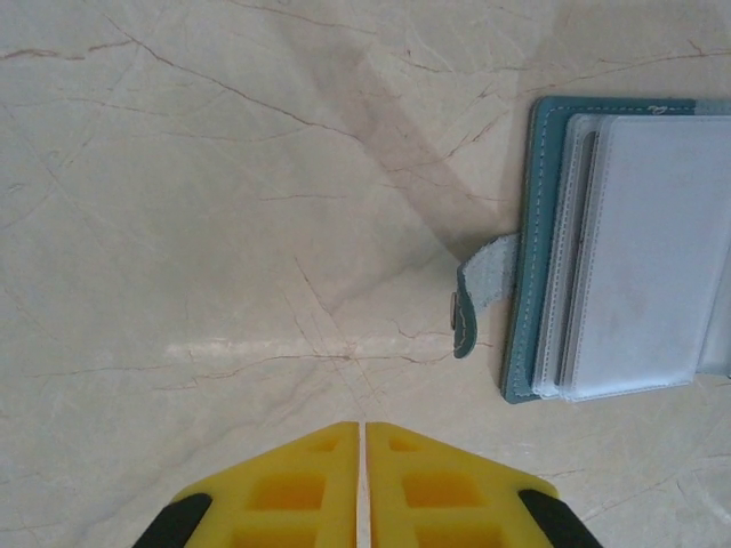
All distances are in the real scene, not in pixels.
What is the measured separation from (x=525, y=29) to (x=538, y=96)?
0.062 feet

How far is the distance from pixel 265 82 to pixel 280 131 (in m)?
0.013

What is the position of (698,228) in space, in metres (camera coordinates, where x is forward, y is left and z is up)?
(0.146, -0.111, 0.015)

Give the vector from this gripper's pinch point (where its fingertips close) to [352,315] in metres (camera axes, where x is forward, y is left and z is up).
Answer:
(0.048, 0.003, 0.023)

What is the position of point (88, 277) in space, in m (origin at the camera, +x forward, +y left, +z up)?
(0.119, 0.072, -0.001)

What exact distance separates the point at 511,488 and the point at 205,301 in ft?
0.311

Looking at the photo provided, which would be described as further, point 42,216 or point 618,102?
point 618,102

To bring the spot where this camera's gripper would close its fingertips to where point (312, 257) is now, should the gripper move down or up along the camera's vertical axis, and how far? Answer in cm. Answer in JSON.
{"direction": "up", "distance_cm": 4.0}

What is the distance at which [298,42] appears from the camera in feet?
0.372

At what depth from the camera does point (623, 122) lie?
12.8 cm

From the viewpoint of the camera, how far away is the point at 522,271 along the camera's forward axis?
5.64 inches

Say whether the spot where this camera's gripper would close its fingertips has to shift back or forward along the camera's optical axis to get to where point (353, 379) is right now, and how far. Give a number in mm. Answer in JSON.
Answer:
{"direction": "forward", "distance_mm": 55}

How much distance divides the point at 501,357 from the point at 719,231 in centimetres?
8.3

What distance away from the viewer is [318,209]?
5.03 inches

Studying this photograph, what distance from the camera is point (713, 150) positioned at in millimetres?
138

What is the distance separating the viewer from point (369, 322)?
0.142 metres

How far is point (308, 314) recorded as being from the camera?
137 millimetres

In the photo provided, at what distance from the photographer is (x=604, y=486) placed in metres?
0.195

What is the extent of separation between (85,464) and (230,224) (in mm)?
86

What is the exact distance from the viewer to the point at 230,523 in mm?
57

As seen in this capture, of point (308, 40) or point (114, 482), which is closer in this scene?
point (308, 40)

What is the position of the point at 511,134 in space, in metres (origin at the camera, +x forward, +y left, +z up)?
(0.135, -0.046, 0.043)

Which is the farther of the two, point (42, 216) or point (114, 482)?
point (114, 482)

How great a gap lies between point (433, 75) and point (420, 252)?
5.1cm

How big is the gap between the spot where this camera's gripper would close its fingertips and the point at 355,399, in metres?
0.058
